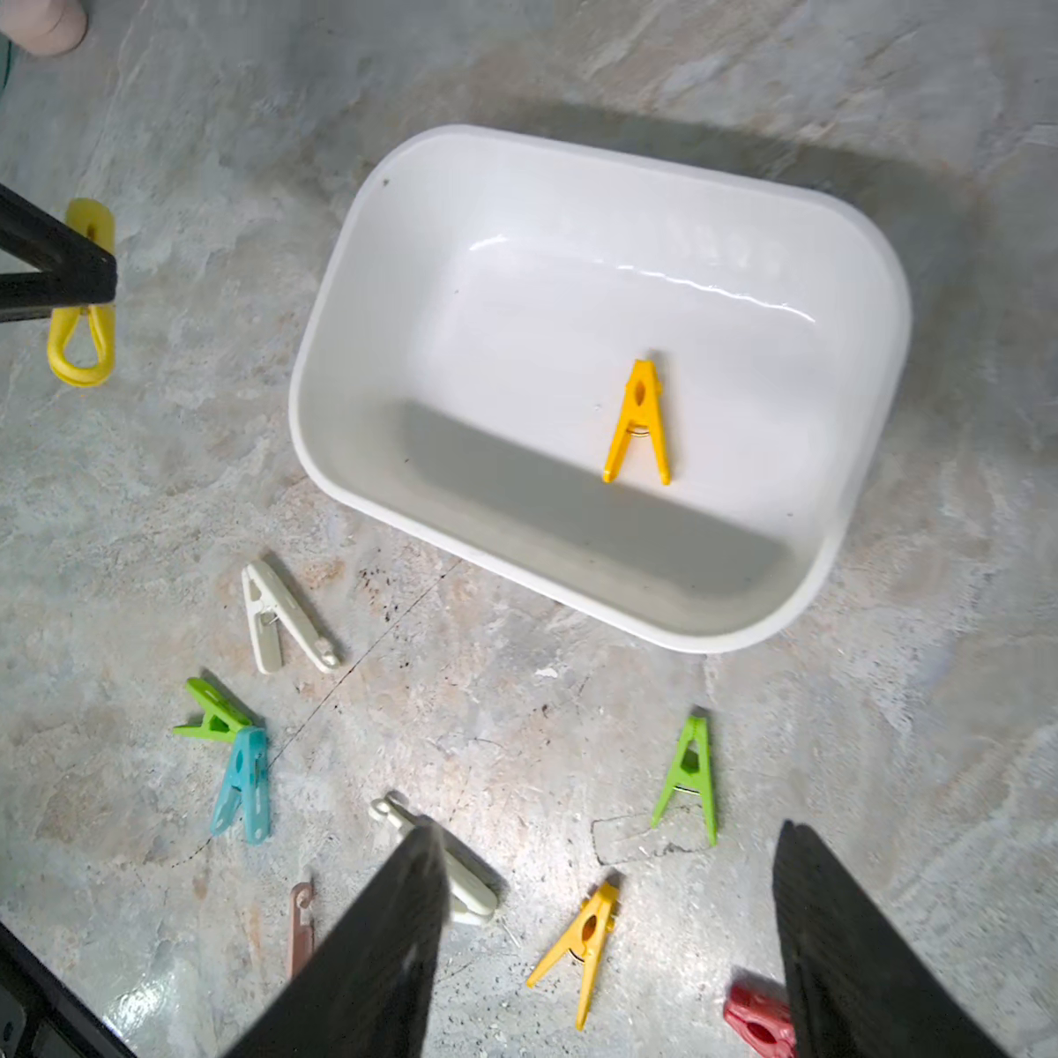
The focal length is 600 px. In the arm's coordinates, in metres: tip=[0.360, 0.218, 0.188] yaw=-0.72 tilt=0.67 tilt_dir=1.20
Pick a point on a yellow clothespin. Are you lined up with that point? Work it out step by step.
Yellow clothespin: at (584, 938)
Where the gripper would land if lowered straight down: (704, 708)
Offset right in the image ≈ -0.054 m
Offset up in the image ≈ -0.096 m
Image right, in the arm's axes = (cos(yaw), sin(yaw)) = (cos(-0.72), sin(-0.72)) = (0.752, -0.659)
Image up, in the arm's axes = (-sin(yaw), cos(yaw)) = (0.659, 0.752)
Move = offset right × image right + offset up × image up = -0.054 × (0.752, -0.659) + (-0.096) × (0.659, 0.752) = (-0.104, -0.037) m
Goal = tip + move = (0.360, 0.218) + (-0.104, -0.037) = (0.256, 0.181) m
Length of the move = √((-0.104)² + (-0.037)²) = 0.110 m
Lined up (within 0.02 m)? 0.110 ≥ 0.02, so no
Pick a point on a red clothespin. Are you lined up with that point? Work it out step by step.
Red clothespin: at (755, 1016)
Where the gripper would land if lowered straight down: (704, 708)
Offset right in the image ≈ 0.018 m
Offset up in the image ≈ -0.112 m
Image right, in the arm's axes = (cos(yaw), sin(yaw)) = (cos(-0.72), sin(-0.72)) = (0.752, -0.659)
Image up, in the arm's axes = (-sin(yaw), cos(yaw)) = (0.659, 0.752)
Move = offset right × image right + offset up × image up = 0.018 × (0.752, -0.659) + (-0.112) × (0.659, 0.752) = (-0.060, -0.096) m
Goal = tip + move = (0.360, 0.218) + (-0.060, -0.096) = (0.300, 0.122) m
Length of the move = √((-0.060)² + (-0.096)²) = 0.113 m
Lined up (within 0.02 m)? 0.113 ≥ 0.02, so no
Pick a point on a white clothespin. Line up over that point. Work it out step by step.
White clothespin: at (267, 597)
Where the gripper would land if lowered straight down: (704, 708)
Offset right in the image ≈ -0.232 m
Offset up in the image ≈ 0.045 m
Image right, in the arm's axes = (cos(yaw), sin(yaw)) = (cos(-0.72), sin(-0.72)) = (0.752, -0.659)
Image up, in the arm's axes = (-sin(yaw), cos(yaw)) = (0.659, 0.752)
Move = offset right × image right + offset up × image up = -0.232 × (0.752, -0.659) + 0.045 × (0.659, 0.752) = (-0.145, 0.187) m
Goal = tip + move = (0.360, 0.218) + (-0.145, 0.187) = (0.215, 0.405) m
Length of the move = √((-0.145)² + 0.187²) = 0.237 m
Lined up before moving (within 0.02 m)? 0.237 ≥ 0.02, so no
